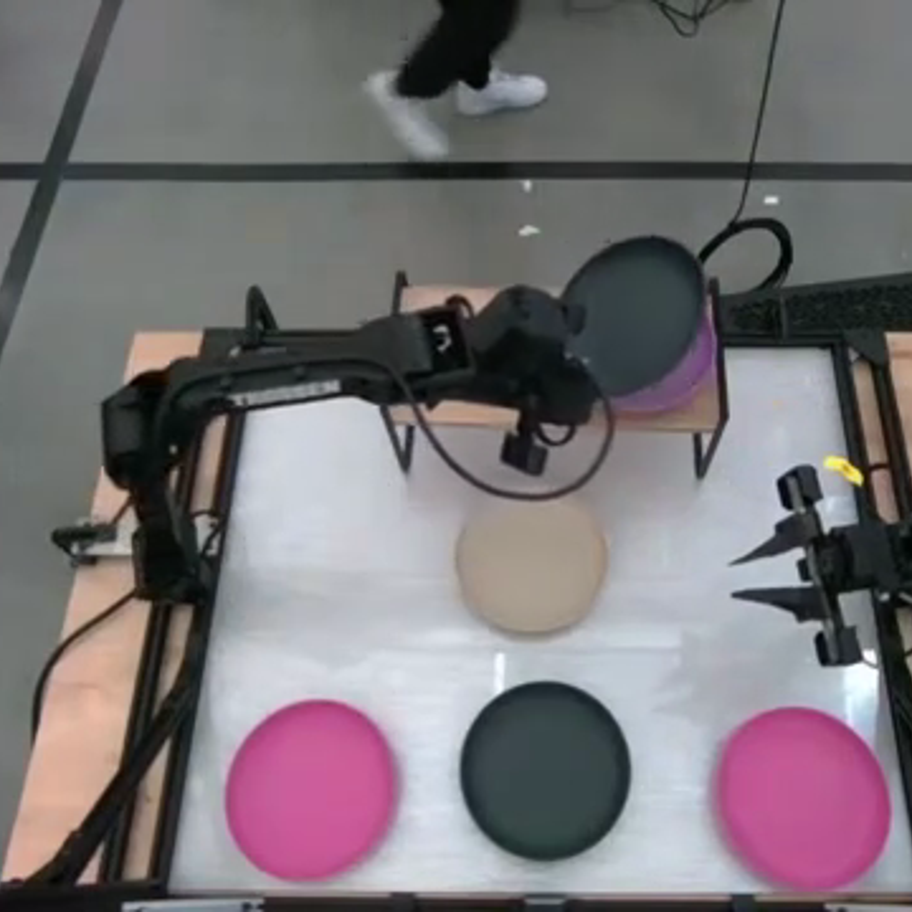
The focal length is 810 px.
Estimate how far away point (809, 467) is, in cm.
72.8
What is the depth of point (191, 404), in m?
0.659
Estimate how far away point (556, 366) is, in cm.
77.8
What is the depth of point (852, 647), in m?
0.686
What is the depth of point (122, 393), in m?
0.717
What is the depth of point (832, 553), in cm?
73.4
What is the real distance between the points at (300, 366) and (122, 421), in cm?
16.4
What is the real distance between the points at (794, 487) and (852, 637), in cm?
14.3
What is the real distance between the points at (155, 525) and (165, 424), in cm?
21.5
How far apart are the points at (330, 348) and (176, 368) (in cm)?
12.6
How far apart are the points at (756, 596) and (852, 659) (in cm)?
9.3
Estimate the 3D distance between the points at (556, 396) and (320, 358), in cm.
22.1
